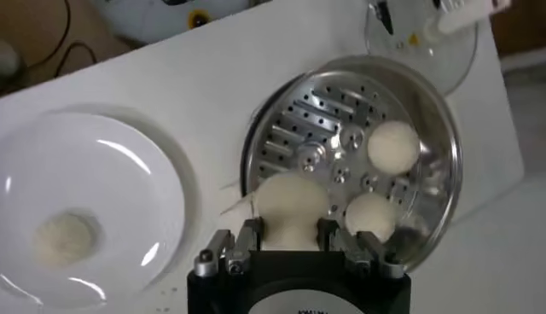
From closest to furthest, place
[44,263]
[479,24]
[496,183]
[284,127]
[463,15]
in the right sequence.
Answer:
[284,127] < [44,263] < [463,15] < [479,24] < [496,183]

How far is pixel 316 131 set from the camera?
0.403 meters

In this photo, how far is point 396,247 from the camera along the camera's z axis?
41.9cm

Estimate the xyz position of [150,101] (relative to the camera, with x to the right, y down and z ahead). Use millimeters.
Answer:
(-216, -98, 479)

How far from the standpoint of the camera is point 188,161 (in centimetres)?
50.3

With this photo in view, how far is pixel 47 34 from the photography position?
1.058 metres

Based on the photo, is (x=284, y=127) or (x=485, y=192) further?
(x=485, y=192)

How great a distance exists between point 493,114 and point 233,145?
25.04 inches

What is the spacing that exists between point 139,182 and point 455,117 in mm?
690

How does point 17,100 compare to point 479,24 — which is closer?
point 17,100

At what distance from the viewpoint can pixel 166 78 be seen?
0.483 metres

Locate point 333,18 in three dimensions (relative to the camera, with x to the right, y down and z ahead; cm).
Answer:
(11.3, -27.8, 55.3)

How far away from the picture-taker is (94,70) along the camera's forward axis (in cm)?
45.4

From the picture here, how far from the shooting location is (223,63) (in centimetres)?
50.5

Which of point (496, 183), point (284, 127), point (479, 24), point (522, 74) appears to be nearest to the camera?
point (284, 127)

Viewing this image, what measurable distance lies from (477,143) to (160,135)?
71.3 centimetres

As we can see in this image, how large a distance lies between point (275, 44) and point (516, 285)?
649mm

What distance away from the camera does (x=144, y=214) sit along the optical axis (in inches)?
19.11

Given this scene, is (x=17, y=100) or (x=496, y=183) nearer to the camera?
(x=17, y=100)

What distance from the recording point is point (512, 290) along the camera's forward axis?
0.533 m

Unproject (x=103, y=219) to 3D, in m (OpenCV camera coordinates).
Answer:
(-0.294, 0.104, 0.473)

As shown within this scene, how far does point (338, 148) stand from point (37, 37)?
1264mm

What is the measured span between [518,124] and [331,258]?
1.203 meters
